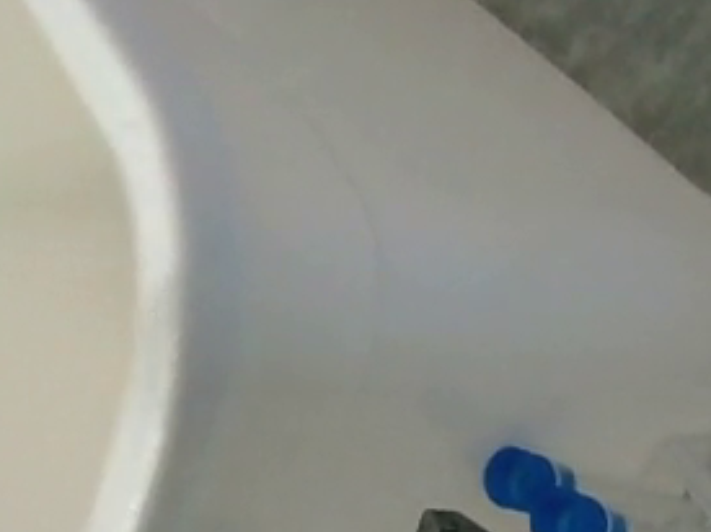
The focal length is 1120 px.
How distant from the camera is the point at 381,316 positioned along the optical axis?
187 mm

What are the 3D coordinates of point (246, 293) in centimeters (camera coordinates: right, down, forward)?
(-1.6, 0.4, 16.2)

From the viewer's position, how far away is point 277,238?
0.170m

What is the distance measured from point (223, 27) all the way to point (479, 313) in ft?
0.272

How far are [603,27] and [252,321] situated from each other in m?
0.204

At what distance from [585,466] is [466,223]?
73mm

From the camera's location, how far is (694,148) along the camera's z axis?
1.015ft

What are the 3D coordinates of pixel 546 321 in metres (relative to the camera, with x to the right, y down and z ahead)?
(0.035, 0.011, 0.219)

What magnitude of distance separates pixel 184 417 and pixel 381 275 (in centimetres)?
4.6

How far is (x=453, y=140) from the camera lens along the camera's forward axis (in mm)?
242

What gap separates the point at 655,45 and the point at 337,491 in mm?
178

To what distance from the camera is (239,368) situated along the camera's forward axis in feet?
0.532

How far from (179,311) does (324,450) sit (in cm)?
4.5

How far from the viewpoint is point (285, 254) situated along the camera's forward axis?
0.170 m

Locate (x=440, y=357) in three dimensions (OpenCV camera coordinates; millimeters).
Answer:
(14, 16, 200)

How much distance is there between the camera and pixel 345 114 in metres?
0.225

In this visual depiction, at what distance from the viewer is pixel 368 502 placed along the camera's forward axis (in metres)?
0.203

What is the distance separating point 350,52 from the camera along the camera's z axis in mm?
261
